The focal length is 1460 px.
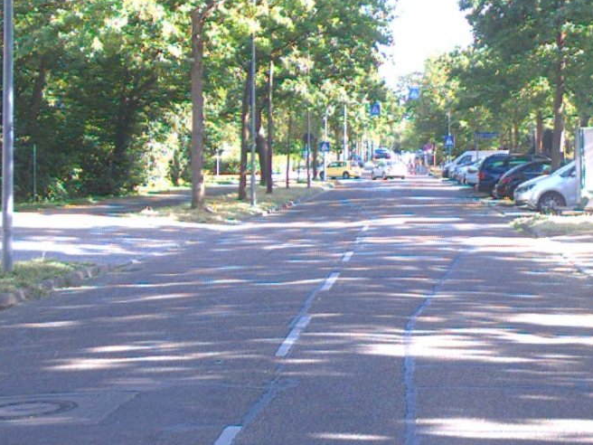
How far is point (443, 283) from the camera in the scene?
18699 millimetres

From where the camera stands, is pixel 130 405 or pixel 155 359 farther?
pixel 155 359

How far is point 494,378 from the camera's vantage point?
10.7 m

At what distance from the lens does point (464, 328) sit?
13.6 m

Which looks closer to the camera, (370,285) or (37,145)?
(370,285)

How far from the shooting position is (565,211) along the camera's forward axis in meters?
34.6

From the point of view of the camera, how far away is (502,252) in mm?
24745

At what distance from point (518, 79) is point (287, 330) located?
51.2m

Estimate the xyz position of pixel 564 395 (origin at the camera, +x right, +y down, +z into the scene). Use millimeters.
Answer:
(1825, 1128, 9872)

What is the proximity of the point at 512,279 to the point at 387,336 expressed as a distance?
636cm

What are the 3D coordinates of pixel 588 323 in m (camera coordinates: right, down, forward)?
(2.87, 0.96, 14.22)

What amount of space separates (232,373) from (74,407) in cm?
164

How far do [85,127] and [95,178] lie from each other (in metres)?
9.77

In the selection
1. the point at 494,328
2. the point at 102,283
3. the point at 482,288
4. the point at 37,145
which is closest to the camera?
the point at 494,328

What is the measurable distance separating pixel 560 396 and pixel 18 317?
8273 mm

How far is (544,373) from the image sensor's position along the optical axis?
11032 mm

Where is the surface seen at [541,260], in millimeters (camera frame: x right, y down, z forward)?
(3900, 591, 23133)

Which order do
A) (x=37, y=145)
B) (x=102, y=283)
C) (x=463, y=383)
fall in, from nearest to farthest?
(x=463, y=383)
(x=102, y=283)
(x=37, y=145)

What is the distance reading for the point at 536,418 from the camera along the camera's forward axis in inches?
356

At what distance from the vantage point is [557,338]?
13056mm

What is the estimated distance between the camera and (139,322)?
15115 millimetres

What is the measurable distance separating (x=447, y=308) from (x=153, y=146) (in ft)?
186

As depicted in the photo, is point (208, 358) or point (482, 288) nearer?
point (208, 358)
